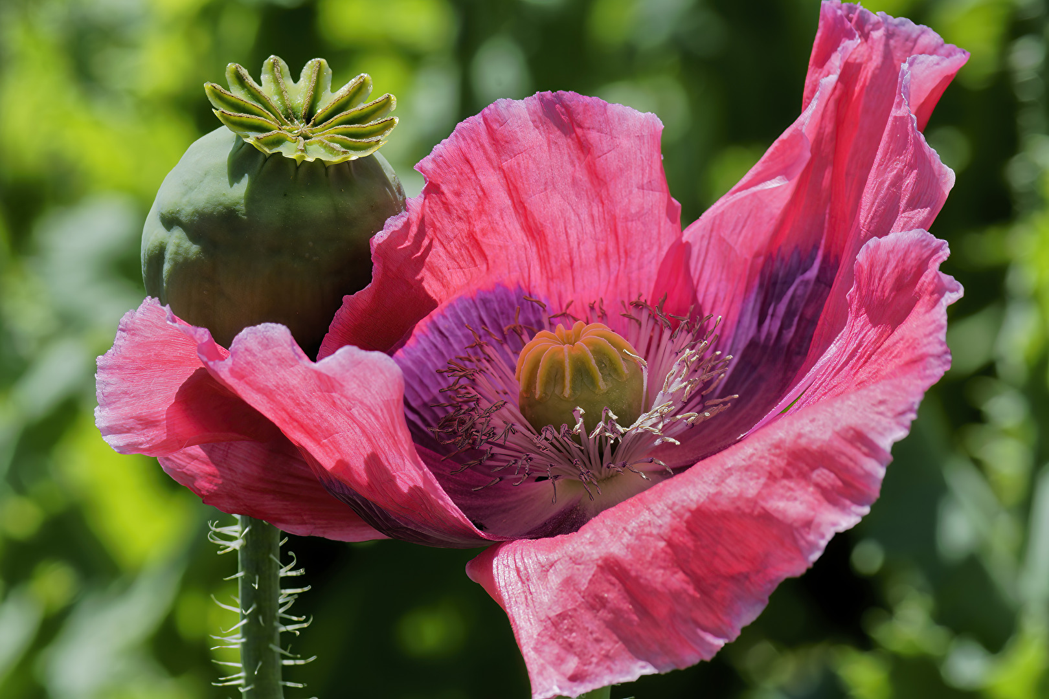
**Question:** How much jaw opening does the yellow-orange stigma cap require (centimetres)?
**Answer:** 1.6cm.

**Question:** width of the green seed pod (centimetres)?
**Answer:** 3.1cm.

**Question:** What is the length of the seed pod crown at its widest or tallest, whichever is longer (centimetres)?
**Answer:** 2.1cm.

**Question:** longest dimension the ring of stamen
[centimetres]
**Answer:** 3.9cm.

